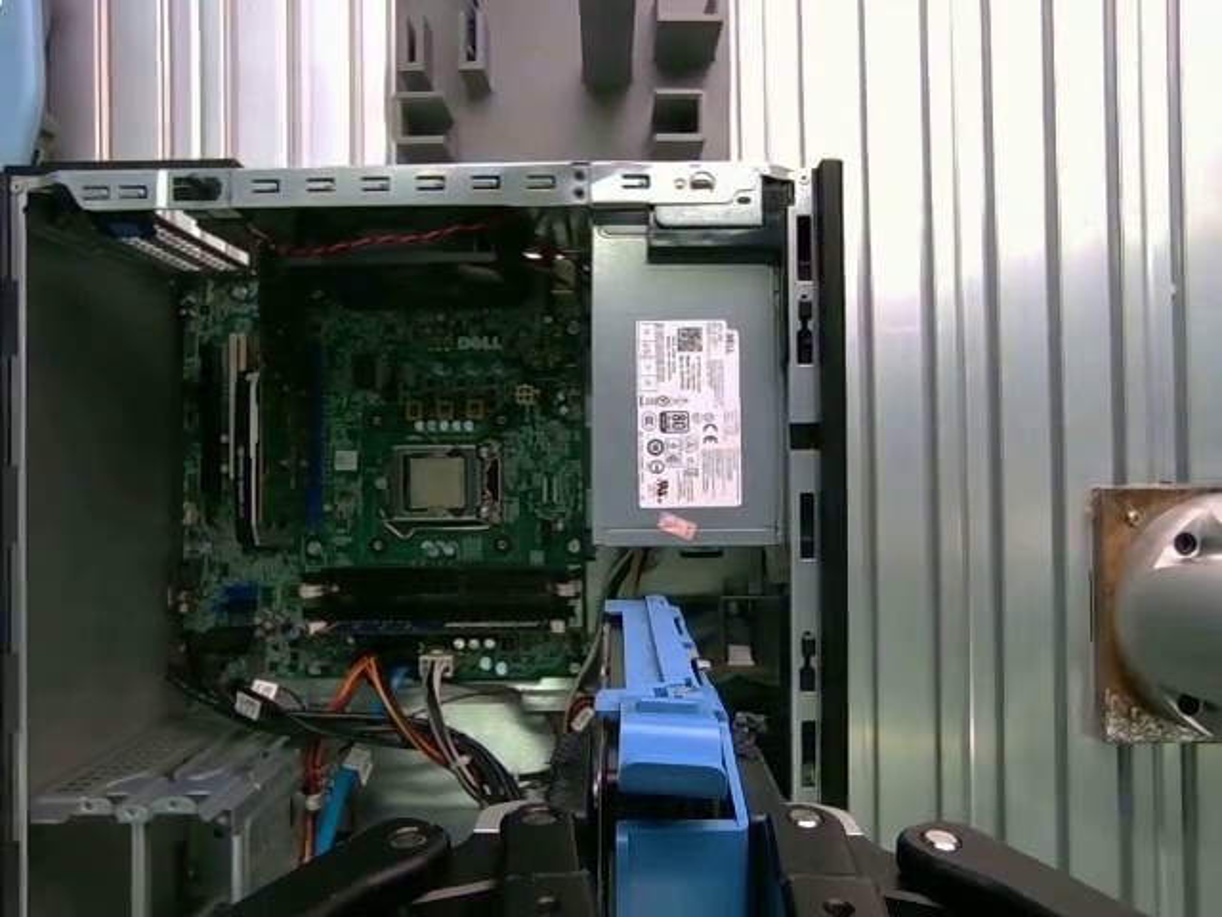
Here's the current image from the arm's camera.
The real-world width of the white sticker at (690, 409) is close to 4.2cm.
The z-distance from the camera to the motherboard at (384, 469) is 45.2cm.
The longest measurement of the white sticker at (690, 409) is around 7.7cm.
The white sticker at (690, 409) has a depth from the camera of 31.2cm.
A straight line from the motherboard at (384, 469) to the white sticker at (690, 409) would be 22.0cm long.
